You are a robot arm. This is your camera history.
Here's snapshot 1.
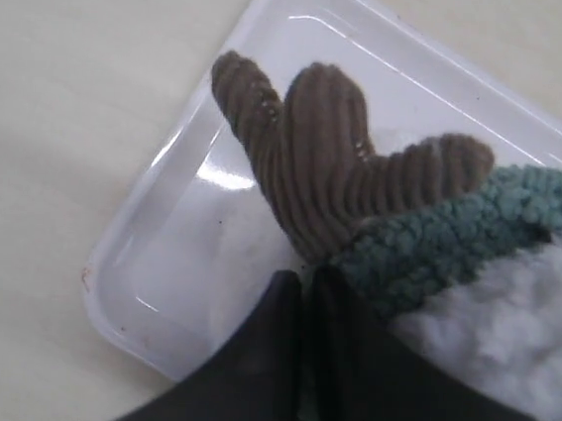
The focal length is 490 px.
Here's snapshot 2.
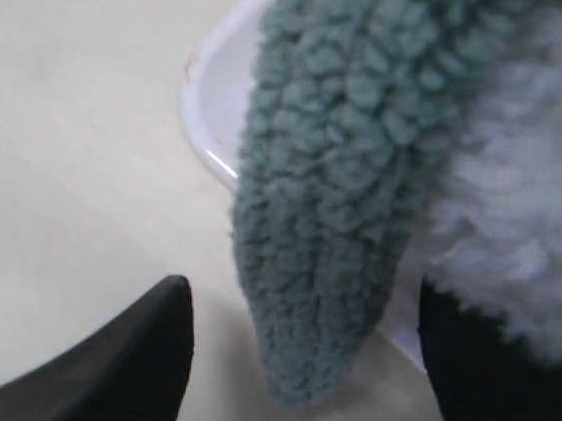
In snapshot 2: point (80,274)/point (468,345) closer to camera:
Point (468,345).
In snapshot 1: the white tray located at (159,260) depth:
23.2 centimetres.
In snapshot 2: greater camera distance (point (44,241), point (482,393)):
Point (44,241).
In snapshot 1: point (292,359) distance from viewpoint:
8.8 centimetres.
